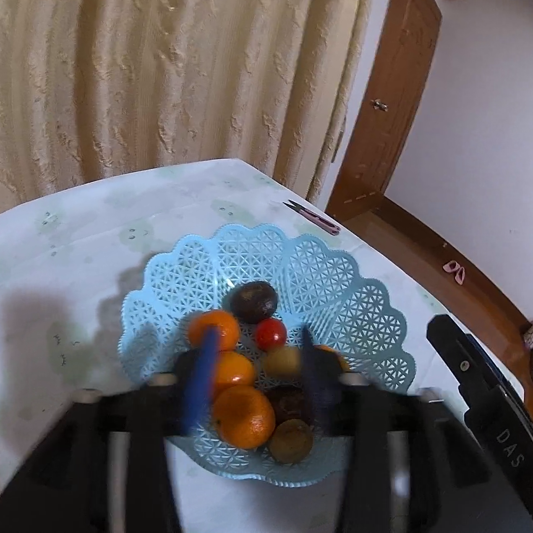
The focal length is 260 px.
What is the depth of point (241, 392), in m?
0.135
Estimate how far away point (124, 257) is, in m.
0.258
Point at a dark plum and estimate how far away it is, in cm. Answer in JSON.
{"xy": [253, 301], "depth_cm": 21.5}
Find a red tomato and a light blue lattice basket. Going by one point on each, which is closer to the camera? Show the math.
Red tomato: pixel (271, 334), depth ≈ 19.6 cm
Light blue lattice basket: pixel (324, 256), depth ≈ 24.7 cm
Comparison: 19.6 < 24.7
Closer to the camera: red tomato
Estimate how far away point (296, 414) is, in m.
0.148
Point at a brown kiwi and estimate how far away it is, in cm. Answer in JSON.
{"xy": [290, 441], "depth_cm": 11.9}
